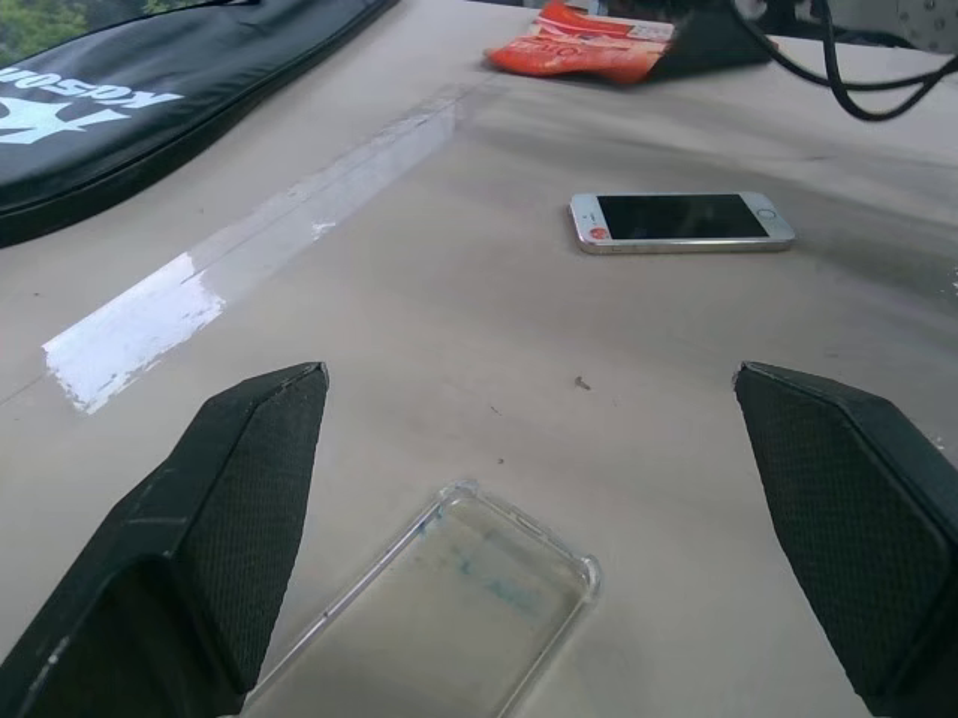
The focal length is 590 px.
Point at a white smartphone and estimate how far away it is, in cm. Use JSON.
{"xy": [656, 223], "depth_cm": 32.1}
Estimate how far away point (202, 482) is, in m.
0.063
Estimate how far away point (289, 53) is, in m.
0.493
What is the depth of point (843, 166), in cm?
38.6
